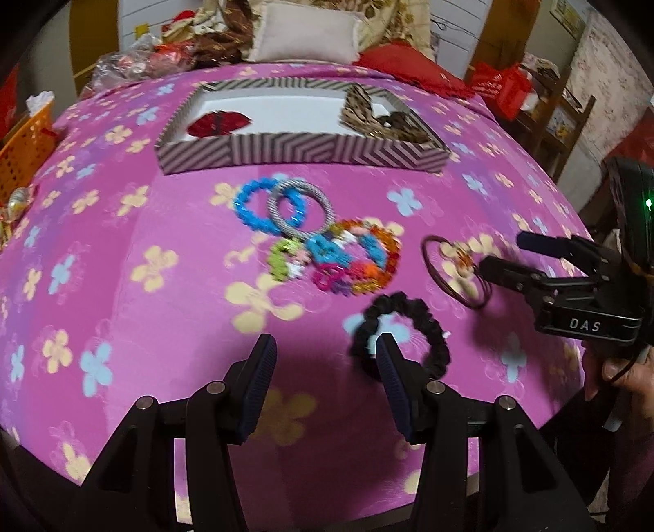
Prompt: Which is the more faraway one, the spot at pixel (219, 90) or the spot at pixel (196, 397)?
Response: the spot at pixel (219, 90)

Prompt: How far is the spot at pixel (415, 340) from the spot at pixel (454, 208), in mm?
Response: ~166 mm

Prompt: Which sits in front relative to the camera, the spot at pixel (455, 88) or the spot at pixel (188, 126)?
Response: the spot at pixel (188, 126)

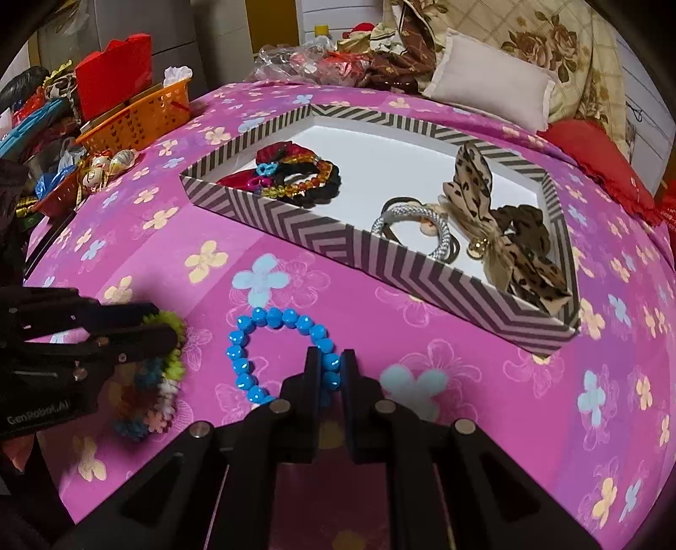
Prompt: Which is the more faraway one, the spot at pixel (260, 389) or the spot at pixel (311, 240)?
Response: the spot at pixel (311, 240)

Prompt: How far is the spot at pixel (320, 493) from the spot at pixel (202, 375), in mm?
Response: ~89 mm

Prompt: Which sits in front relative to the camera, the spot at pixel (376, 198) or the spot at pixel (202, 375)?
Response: the spot at pixel (202, 375)

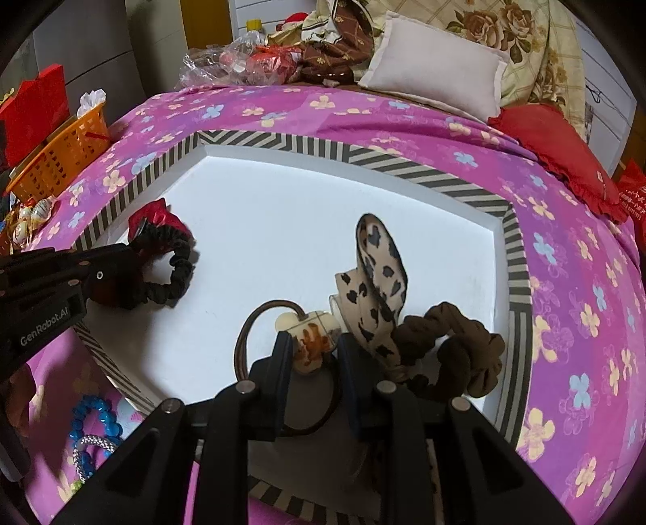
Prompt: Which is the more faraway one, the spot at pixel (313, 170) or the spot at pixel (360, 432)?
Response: the spot at pixel (313, 170)

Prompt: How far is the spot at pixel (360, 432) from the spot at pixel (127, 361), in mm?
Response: ~150 mm

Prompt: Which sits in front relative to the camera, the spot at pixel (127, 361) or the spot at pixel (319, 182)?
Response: the spot at pixel (127, 361)

